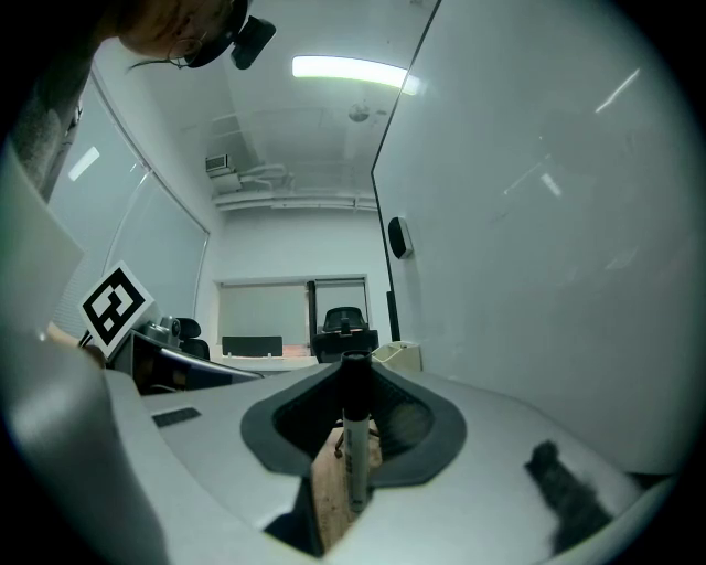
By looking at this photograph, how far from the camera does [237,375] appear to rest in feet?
0.399

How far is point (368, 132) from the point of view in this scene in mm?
1821

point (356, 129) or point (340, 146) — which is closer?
point (356, 129)

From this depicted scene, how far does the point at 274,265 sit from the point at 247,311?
739 millimetres

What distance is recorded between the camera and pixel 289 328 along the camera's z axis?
6.839 ft

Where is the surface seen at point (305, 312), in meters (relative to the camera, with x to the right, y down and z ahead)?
(-0.693, 0.408, 2.179)

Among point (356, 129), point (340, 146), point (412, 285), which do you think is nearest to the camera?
point (412, 285)

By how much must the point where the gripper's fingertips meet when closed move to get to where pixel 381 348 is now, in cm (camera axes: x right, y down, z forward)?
(8.1, 14.1, 36.5)

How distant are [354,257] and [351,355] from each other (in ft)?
7.511

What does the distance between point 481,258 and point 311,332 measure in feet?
7.164

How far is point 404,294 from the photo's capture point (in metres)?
0.465

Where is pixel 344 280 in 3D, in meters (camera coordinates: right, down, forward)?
(-0.165, -0.028, 2.391)

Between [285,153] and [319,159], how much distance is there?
0.509 meters

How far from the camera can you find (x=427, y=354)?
35.3 centimetres

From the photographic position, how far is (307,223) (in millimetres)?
2375

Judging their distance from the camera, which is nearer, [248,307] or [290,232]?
[248,307]

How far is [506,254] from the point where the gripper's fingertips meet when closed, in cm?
23.2

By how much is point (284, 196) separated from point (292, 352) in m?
2.094

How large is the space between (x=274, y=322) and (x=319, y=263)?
1.016 metres

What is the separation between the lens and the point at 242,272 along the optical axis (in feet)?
6.673

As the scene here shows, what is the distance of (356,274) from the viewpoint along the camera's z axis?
2300 millimetres

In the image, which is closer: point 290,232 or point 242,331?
point 242,331

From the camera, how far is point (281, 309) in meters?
2.125

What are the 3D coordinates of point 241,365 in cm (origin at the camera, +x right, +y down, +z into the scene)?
(-112.6, 81.3, 133.8)

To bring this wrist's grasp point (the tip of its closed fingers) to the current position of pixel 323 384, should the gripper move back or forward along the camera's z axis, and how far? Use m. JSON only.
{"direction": "back", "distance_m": 0.026}

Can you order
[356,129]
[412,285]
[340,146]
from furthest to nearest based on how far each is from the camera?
[340,146] > [356,129] > [412,285]

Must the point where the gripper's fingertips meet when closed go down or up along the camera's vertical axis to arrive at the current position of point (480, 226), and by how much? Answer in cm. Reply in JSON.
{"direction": "up", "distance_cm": 13.8}
